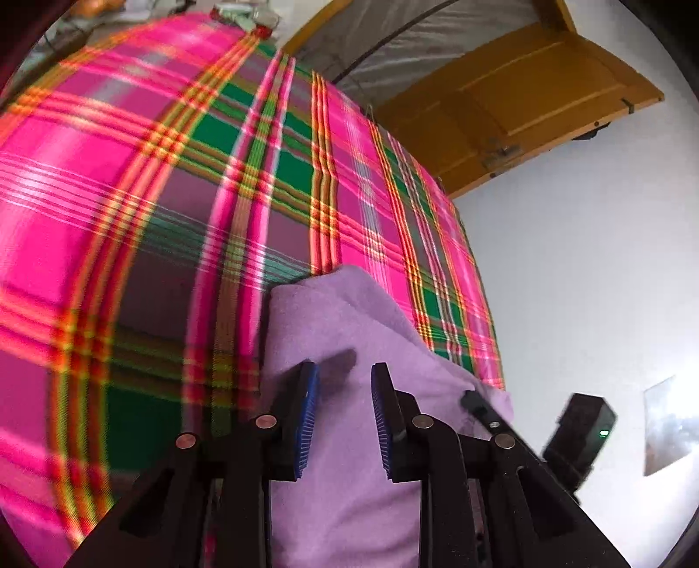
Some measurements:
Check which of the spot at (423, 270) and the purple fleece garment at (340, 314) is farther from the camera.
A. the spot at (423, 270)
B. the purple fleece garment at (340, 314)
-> A.
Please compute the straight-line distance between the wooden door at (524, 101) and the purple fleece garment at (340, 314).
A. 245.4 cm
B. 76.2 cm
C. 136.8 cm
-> C.
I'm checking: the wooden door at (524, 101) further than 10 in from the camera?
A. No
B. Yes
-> B.
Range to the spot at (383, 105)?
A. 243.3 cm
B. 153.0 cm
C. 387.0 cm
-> B.
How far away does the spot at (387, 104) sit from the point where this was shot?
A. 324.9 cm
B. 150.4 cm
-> B.
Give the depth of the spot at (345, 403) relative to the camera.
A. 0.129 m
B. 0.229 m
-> A.
